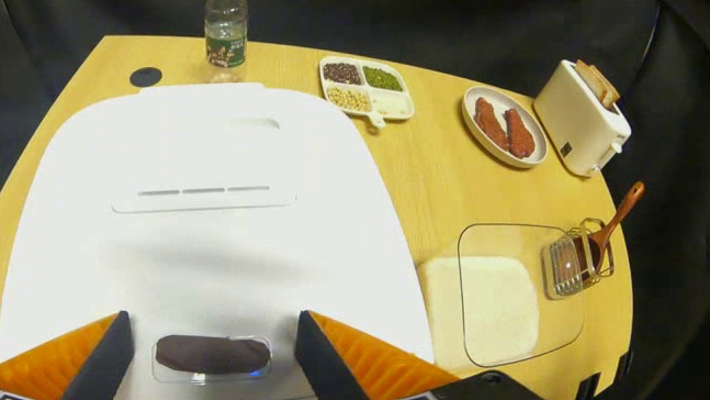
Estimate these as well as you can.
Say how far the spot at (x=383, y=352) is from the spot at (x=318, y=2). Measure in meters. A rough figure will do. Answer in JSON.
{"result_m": 0.69}
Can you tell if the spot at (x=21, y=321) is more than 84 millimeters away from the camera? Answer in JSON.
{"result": true}
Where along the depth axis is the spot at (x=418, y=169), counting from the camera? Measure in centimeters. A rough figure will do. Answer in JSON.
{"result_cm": 48}
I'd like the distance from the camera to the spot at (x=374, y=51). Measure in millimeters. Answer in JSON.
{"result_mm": 733}
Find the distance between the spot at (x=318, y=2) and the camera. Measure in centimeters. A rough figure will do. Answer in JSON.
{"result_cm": 60}
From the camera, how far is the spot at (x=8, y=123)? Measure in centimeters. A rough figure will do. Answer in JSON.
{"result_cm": 46}
